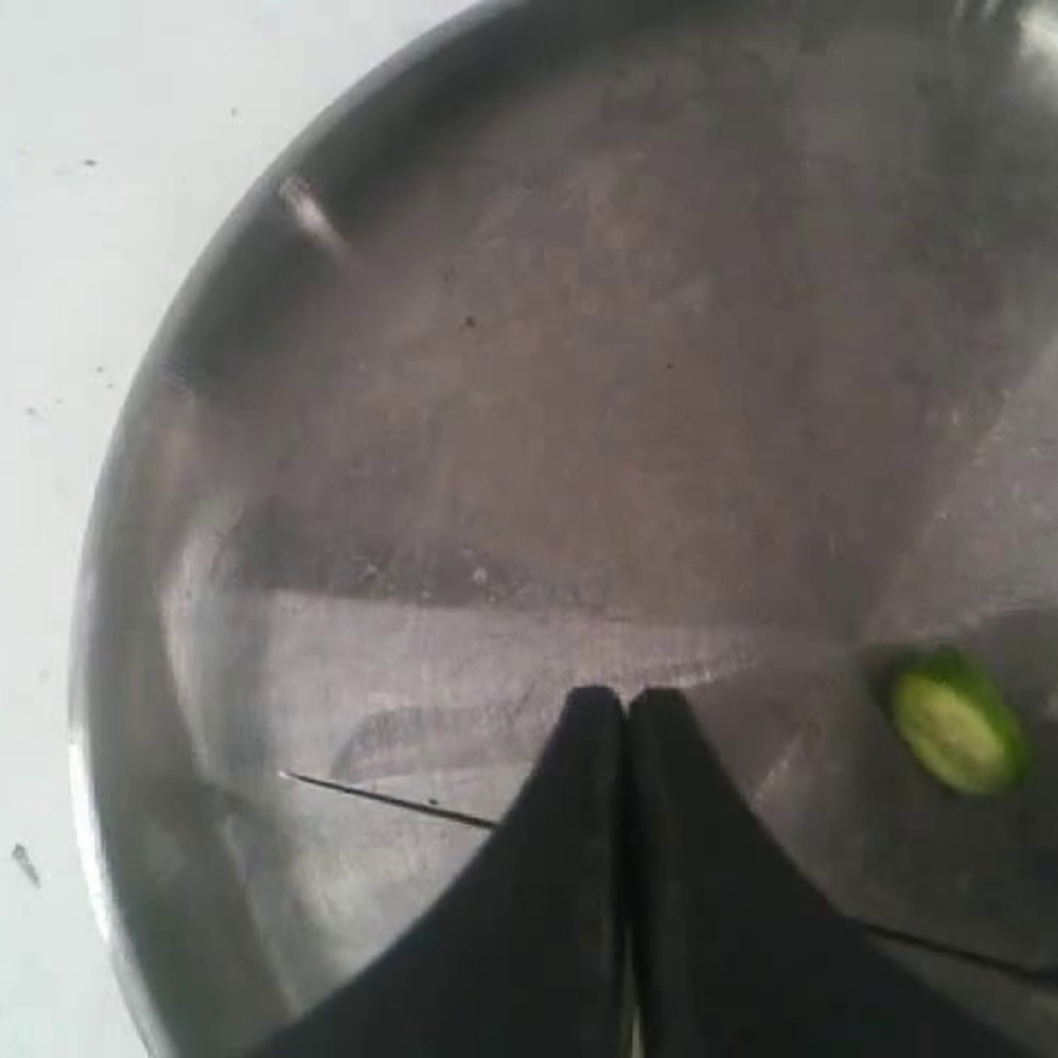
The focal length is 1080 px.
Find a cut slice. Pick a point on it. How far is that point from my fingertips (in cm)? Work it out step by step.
Where the fingertips would meet: at (627, 769), depth ≈ 12.0 cm
Cut slice: at (957, 721), depth ≈ 18.8 cm
Forward = object depth - fingertip depth = 18.8 - 12.0 = 6.8 cm
Right of the fingertips ≈ 5.8 cm
Down from the fingertips ≈ 1.0 cm
Straight-line distance = sqrt(forward^2 + right^2 + down^2) = sqrt(6.8^2 + 5.8^2 + 1.0^2) = 9.0 cm
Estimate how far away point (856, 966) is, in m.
0.069
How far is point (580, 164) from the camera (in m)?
0.202
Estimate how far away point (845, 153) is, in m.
0.209
